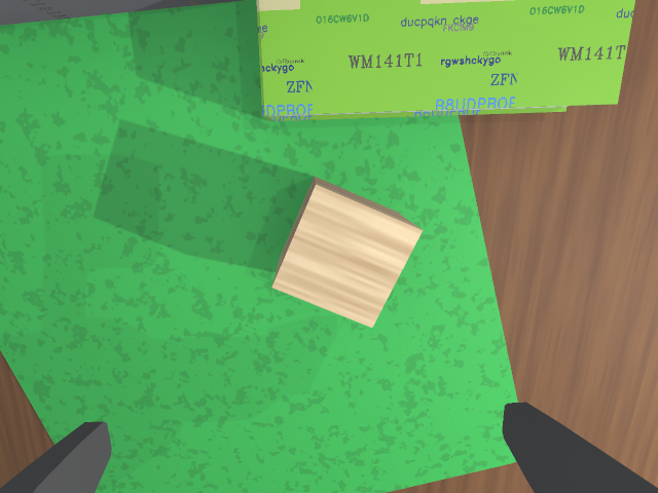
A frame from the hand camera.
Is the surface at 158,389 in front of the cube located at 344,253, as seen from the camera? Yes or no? No
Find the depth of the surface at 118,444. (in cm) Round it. 21 cm.
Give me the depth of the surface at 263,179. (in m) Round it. Depth: 0.17 m.
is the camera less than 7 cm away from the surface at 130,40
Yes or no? No
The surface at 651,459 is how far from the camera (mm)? I'd estimate 225 mm.
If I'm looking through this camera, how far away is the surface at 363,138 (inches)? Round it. Looks like 7 in.
